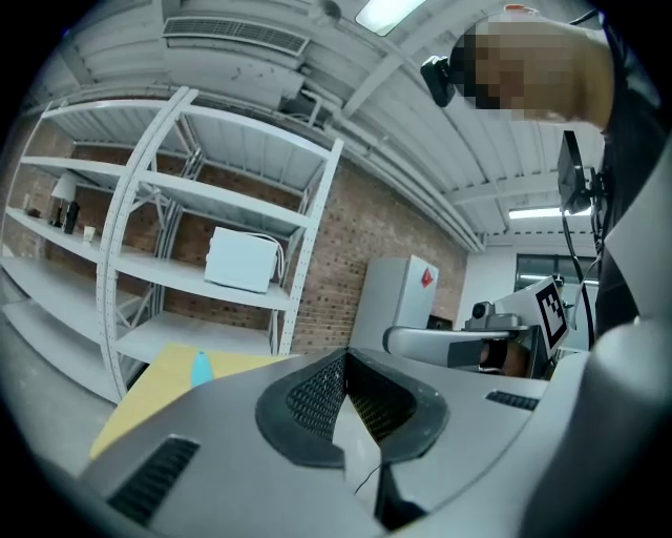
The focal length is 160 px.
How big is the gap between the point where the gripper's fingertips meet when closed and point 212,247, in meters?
0.77

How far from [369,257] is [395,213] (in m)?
0.74

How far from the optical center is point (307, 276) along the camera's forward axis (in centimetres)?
148.3

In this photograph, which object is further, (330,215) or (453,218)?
(453,218)

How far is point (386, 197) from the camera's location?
189.7cm

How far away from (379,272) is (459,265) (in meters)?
2.62

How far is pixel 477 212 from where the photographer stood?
7.402 feet

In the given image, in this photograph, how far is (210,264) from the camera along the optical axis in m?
0.59

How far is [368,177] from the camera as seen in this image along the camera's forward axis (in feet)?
5.72

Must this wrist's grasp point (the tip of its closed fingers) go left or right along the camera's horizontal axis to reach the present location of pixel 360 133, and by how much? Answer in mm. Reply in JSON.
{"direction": "right", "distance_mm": 164}

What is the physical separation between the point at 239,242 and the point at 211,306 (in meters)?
0.86

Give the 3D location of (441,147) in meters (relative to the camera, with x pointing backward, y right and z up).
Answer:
(-1.382, 1.149, 1.405)

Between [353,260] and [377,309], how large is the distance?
1.923 feet

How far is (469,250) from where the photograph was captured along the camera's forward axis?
10.194ft

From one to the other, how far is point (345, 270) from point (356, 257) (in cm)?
18.8

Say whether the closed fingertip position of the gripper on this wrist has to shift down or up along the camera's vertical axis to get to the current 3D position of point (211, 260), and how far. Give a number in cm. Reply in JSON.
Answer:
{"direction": "up", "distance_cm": 9.5}

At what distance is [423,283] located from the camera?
1.33m

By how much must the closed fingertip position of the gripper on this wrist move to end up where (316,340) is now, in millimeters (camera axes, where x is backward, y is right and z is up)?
(-1452, -268, -692)

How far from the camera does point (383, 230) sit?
74.39 inches

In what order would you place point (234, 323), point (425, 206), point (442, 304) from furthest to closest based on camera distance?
point (442, 304), point (425, 206), point (234, 323)

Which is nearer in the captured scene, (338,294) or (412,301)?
(412,301)

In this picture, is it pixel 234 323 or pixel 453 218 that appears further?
pixel 453 218

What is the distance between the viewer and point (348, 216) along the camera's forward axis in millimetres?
1647

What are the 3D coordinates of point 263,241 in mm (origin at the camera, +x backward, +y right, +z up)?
(-699, -370, 134)

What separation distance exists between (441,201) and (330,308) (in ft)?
6.39

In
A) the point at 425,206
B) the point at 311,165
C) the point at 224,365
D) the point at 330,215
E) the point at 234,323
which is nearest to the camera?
the point at 224,365

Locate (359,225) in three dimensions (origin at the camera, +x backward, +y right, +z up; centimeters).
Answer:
(-172.4, 20.1, 49.1)
